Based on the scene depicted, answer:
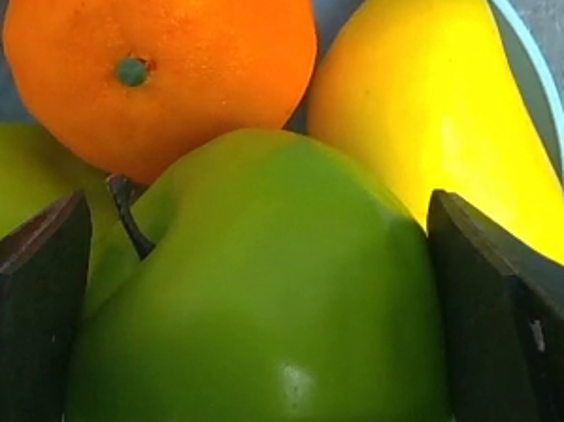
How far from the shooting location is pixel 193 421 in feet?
0.36

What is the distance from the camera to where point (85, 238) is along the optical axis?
140 millimetres

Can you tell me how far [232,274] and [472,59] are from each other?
9.7 centimetres

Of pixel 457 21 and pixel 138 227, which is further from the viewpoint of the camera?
pixel 457 21

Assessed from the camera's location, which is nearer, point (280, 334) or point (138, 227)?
point (280, 334)

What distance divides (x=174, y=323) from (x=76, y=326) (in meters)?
0.03

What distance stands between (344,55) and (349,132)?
2.0cm

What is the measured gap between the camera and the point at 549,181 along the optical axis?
195 millimetres

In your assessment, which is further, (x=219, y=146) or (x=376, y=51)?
(x=376, y=51)

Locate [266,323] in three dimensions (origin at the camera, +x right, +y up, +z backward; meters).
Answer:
(-0.002, -0.016, -0.112)

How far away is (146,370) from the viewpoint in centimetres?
11.2

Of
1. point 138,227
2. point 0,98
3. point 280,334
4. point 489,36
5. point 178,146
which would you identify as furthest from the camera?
point 0,98

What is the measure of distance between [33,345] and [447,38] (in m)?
0.12

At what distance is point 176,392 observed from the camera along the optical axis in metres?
0.11

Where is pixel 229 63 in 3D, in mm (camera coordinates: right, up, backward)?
(-11, 32, -155)

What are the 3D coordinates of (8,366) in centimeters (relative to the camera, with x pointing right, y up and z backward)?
(-3.6, -2.0, -10.0)

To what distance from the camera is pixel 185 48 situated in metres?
0.15

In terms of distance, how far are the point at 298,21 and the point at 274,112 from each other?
0.069 ft

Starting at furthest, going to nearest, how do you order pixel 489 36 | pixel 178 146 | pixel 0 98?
pixel 0 98
pixel 489 36
pixel 178 146

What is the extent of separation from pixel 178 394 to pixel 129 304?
0.69 inches

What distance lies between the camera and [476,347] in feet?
0.39

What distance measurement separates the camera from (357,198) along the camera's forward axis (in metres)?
0.13

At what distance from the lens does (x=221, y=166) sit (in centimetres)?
13.4
